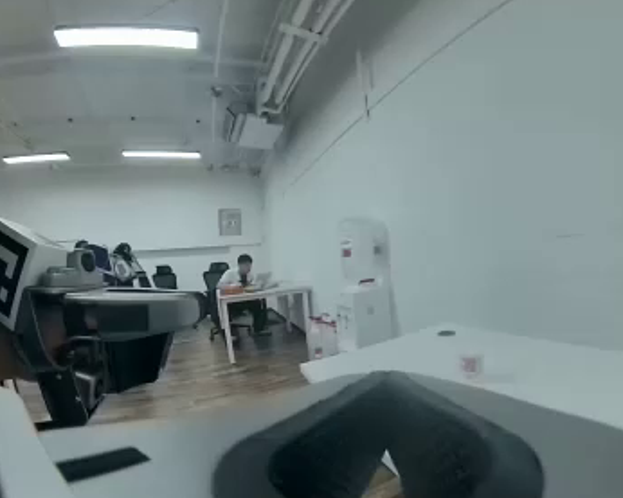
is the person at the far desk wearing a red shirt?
No, the shirt is white.
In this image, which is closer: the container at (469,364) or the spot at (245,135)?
the container at (469,364)
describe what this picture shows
A wrist-camera view of a white-walled office with a wood-look floor, where dark gripper parts fill the foreground, a white table sits to the right, robotic-looking equipment is on the left, and a person sits at a desk in the back near a water dispenser.
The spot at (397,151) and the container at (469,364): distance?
1.38 m
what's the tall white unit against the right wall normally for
dispensing drinking water
